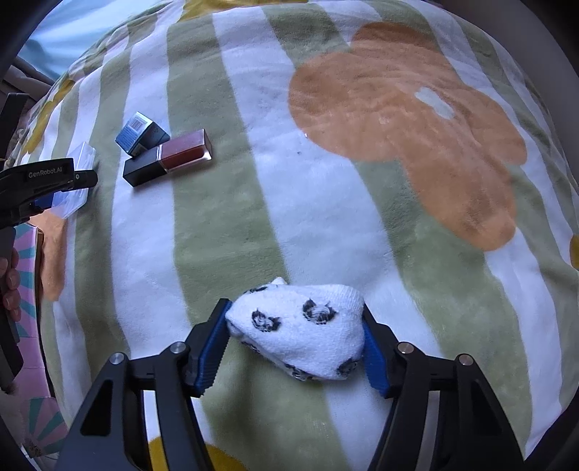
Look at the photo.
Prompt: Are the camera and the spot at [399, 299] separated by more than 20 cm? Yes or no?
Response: no

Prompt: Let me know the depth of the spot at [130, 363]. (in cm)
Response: Close to 6.3 cm.

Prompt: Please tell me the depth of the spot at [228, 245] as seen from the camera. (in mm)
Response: Maybe 142 mm.

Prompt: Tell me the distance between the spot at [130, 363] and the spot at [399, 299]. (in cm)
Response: Around 14.3 cm, point to point.

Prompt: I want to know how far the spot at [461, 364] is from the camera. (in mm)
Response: Around 57 mm.

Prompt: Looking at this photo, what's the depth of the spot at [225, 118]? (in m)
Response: 0.170 m from the camera.

